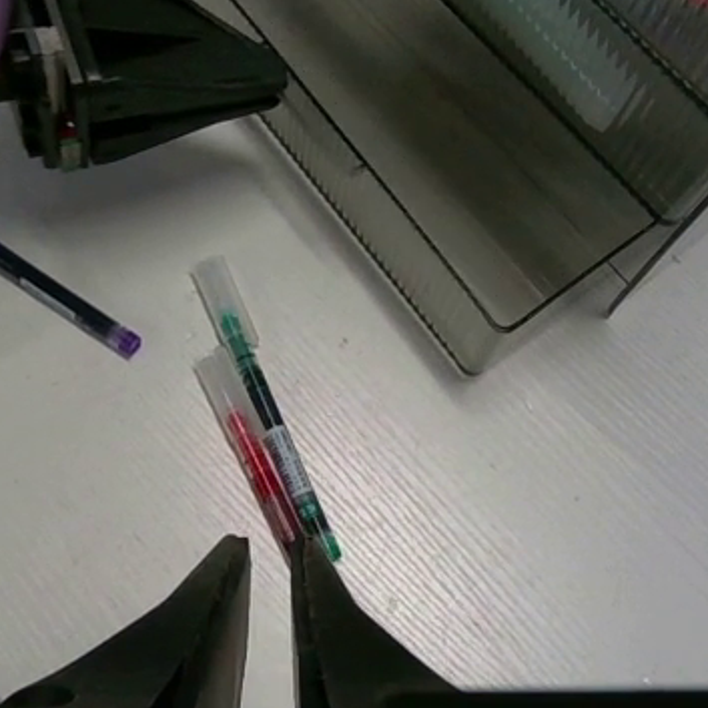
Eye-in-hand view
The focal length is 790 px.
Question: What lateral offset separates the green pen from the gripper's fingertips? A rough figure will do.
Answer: 3 cm to the left

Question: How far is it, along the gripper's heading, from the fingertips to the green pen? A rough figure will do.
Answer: About 20 cm

